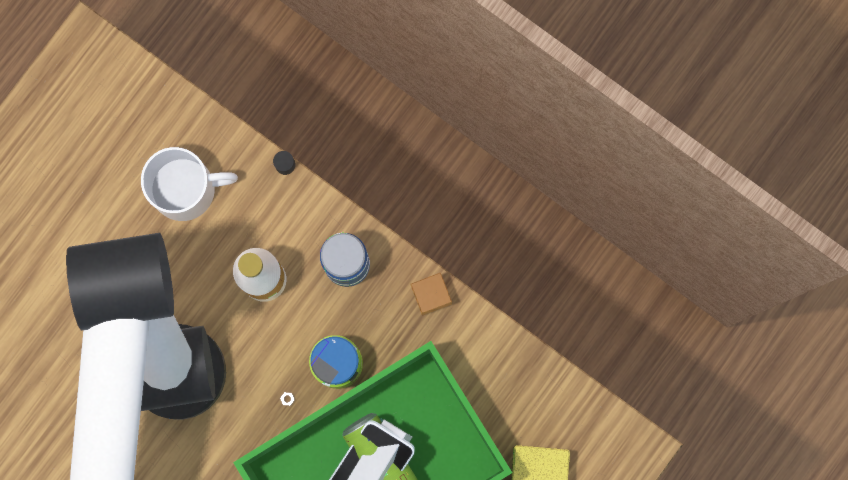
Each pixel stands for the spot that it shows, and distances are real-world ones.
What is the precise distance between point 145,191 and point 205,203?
9.1cm

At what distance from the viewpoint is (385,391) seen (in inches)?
115.21

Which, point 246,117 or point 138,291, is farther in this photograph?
point 246,117

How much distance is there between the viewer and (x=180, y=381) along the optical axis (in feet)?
9.074

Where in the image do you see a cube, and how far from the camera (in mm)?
(431, 294), 2899 mm

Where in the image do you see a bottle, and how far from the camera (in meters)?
(259,274), 2.737 meters

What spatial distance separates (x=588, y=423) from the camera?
9.592 feet

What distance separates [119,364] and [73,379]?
1.574 ft

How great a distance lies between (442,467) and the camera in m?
2.916

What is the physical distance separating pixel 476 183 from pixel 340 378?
0.953m

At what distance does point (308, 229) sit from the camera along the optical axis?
9.683ft

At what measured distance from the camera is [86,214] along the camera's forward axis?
295.5 cm

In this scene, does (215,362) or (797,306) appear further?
(797,306)

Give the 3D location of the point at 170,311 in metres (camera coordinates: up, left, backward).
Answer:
(-0.081, 0.287, -2.462)

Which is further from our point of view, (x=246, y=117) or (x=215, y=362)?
(x=246, y=117)

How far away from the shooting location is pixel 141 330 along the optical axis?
2.475 m

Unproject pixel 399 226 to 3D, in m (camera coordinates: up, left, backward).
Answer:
(0.023, 0.042, -3.712)

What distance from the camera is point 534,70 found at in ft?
9.114

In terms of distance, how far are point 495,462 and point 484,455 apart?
0.017 meters
